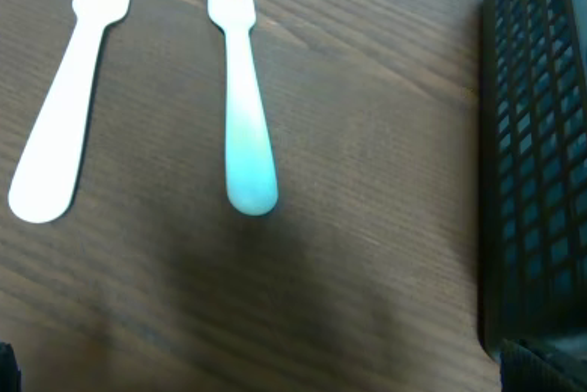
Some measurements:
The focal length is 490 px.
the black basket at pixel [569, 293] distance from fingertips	11.5 centimetres
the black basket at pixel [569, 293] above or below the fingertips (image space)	above
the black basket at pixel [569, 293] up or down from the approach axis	down
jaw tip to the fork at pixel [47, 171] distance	14.0 centimetres
